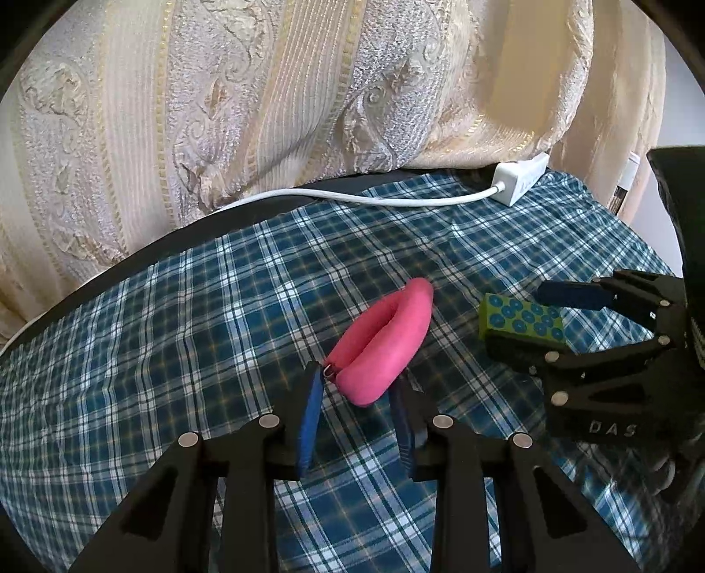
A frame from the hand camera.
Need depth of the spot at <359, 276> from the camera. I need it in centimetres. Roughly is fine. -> 19 cm
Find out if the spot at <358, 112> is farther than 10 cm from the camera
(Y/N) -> Y
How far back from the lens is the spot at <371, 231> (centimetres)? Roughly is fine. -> 22 cm
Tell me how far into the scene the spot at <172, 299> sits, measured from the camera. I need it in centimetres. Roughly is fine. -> 18 cm
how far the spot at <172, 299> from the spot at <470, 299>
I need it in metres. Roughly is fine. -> 0.22 m
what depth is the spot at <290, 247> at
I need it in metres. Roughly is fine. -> 0.21 m
